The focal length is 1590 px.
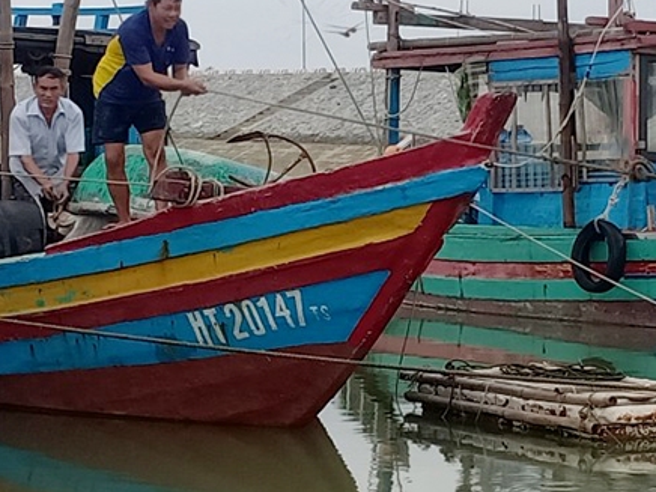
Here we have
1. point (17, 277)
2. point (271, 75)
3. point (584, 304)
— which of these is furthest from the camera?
point (271, 75)

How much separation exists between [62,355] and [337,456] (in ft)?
5.93

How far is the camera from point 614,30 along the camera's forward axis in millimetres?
14906

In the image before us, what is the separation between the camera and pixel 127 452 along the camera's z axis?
8.76 meters

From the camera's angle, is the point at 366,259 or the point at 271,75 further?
the point at 271,75

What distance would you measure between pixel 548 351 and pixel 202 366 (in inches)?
198

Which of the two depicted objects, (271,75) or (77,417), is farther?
(271,75)

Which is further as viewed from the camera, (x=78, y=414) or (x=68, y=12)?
(x=68, y=12)

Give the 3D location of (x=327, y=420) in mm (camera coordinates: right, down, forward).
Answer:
(-4, 1087, 9959)

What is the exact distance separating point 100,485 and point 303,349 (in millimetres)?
1339

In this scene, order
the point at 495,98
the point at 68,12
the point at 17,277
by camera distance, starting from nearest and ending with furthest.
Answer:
the point at 495,98 → the point at 17,277 → the point at 68,12

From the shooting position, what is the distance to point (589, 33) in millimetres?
15230

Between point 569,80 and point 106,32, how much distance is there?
16.1ft

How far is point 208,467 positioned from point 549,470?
5.86 feet

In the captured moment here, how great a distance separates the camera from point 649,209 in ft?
48.7

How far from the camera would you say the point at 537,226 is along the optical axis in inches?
621

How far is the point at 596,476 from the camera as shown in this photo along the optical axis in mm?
8145

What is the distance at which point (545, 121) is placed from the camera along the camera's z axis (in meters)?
15.7

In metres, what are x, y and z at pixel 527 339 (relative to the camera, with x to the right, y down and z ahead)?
(1.79, 0.84, 14.30)

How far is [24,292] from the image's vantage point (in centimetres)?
937

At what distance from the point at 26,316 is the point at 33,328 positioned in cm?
9

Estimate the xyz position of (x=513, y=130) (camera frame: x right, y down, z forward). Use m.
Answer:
(1.87, -1.17, 15.97)

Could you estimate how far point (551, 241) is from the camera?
1530 cm
